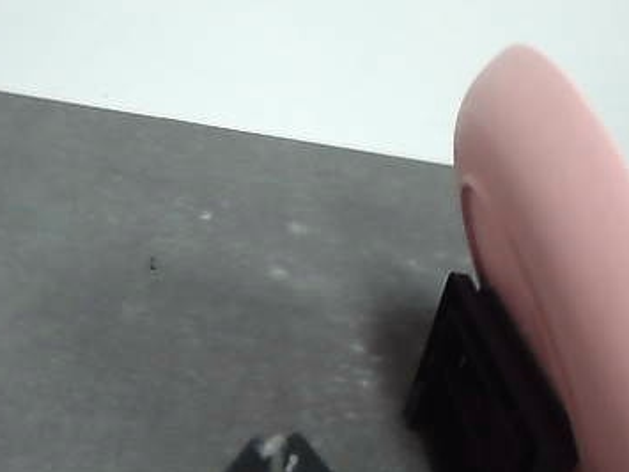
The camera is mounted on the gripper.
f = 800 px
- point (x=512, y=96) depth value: 10 inches.
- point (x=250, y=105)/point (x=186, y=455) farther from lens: Point (x=250, y=105).
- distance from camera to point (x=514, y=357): 12 inches.
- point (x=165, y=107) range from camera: 28 inches.
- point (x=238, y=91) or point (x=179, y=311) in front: Point (x=179, y=311).
